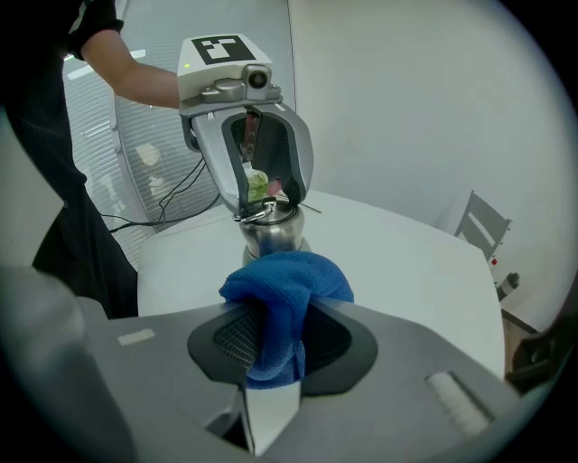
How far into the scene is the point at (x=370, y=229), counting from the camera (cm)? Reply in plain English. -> From the lens, the point at (x=370, y=229) is about 28.9 cm away.
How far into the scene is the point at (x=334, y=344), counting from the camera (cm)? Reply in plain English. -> From the lens, the point at (x=334, y=344) is about 6.4 cm away.
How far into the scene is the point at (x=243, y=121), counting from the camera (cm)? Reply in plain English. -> From the lens, the point at (x=243, y=121) is about 9.8 cm away.
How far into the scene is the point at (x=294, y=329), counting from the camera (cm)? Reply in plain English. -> From the lens, the point at (x=294, y=329) is about 9.3 cm away.
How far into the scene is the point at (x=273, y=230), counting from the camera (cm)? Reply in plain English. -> From the lens, the point at (x=273, y=230) is about 9.4 cm away.
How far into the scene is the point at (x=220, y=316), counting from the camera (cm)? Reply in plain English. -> From the lens, the point at (x=220, y=316) is about 6.7 cm away.
